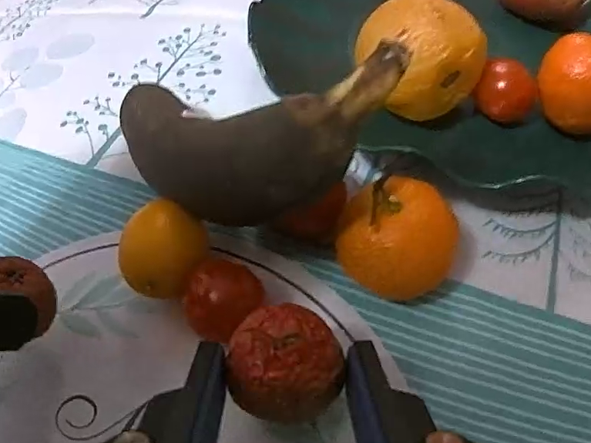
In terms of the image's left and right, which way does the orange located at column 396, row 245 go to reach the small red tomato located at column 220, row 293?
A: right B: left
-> B
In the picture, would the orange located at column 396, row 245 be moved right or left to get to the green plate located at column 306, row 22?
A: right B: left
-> B
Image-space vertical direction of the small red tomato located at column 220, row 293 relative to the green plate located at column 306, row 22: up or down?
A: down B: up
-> A
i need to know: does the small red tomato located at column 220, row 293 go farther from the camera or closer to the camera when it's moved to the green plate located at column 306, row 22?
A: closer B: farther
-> B
